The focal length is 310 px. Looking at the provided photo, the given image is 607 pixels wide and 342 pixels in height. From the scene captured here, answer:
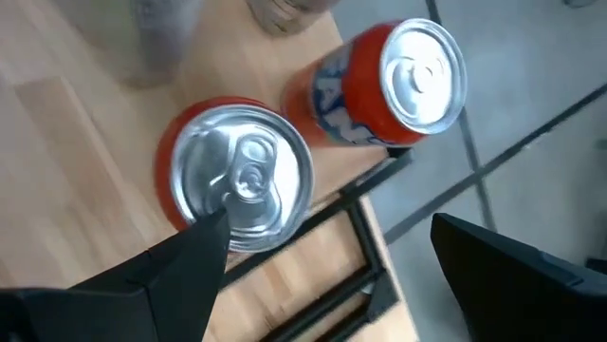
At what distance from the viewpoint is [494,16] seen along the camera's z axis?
6.134 ft

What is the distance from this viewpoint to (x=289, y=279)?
1.379 ft

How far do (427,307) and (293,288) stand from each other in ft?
5.680

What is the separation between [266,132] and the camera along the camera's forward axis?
11.3 centimetres

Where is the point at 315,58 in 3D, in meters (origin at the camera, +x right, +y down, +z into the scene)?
(0.006, -0.094, 0.255)

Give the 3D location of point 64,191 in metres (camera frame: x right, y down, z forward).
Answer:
(-0.245, 0.020, 0.307)

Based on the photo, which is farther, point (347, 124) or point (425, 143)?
point (425, 143)

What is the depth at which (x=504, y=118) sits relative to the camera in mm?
1992

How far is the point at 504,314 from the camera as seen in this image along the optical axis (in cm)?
7.4

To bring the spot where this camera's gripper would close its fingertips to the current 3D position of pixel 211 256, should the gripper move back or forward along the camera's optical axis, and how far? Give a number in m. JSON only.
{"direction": "back", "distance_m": 0.021}

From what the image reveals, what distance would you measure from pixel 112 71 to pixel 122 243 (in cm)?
21.1

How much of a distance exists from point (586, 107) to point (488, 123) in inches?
47.86

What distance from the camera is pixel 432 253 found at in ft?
5.969

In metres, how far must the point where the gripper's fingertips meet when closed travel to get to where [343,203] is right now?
0.132

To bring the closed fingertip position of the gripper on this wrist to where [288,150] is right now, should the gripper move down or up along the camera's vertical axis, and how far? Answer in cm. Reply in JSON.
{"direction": "up", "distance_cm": 2.6}

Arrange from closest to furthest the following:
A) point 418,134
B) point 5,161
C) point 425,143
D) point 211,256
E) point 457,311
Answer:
point 211,256 < point 418,134 < point 5,161 < point 425,143 < point 457,311

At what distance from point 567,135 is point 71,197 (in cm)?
303.2

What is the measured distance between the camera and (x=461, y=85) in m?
0.159

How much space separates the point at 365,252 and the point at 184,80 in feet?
1.160

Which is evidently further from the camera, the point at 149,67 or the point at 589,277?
the point at 149,67

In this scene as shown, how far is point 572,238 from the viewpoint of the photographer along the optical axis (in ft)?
8.079

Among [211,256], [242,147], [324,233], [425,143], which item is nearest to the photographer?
[211,256]

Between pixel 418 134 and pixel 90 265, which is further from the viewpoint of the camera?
pixel 90 265

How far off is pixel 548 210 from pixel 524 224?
0.979ft

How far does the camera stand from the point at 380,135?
15.6 centimetres

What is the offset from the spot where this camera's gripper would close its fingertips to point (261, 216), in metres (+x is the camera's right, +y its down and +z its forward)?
(-0.028, -0.002, 0.005)

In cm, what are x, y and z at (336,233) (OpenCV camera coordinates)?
(4.0, 9.0, 44.8)
